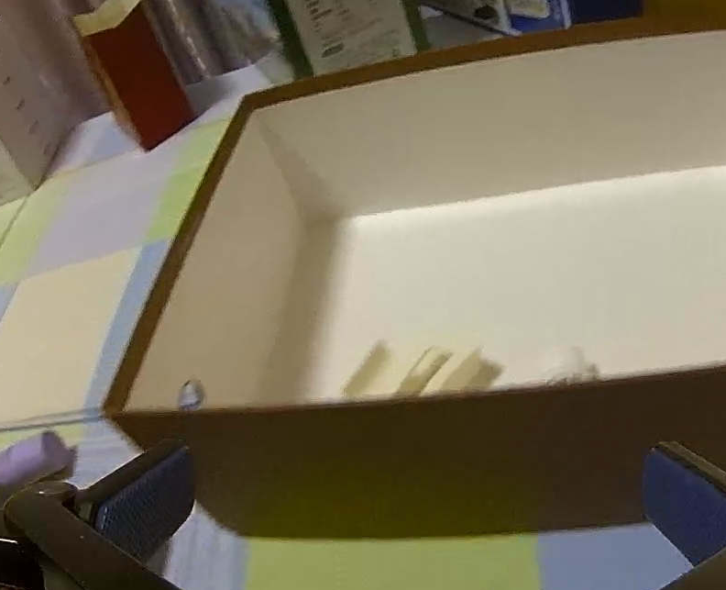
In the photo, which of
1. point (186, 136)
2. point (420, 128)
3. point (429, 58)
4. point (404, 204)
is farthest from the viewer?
point (186, 136)

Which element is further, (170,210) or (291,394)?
(170,210)

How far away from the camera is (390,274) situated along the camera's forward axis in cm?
44.9

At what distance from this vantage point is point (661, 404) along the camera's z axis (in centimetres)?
21.2

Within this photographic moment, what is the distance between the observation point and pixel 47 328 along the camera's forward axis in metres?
0.54

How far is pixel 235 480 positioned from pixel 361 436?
8.0 cm

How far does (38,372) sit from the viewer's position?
50.5cm

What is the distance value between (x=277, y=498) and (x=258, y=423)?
68 mm

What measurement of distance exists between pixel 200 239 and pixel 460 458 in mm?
190

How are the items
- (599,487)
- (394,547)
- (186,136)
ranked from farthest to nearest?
1. (186,136)
2. (394,547)
3. (599,487)

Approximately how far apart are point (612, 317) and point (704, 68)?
6.48 inches

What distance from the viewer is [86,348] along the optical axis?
504 millimetres

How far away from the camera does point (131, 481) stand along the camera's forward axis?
106mm

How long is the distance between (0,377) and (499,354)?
1.338 ft

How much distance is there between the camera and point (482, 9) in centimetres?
62.7

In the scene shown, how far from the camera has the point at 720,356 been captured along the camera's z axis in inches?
12.92

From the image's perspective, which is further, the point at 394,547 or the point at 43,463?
the point at 43,463

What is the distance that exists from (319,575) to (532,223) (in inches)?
10.12

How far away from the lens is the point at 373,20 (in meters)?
0.56

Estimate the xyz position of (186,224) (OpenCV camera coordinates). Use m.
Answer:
(-0.094, -0.037, 0.355)

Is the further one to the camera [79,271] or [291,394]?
[79,271]

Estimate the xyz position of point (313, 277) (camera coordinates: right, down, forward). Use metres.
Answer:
(-0.034, -0.012, 0.472)

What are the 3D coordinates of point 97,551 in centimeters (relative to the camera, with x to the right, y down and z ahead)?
(-3.3, 3.1, 7.5)
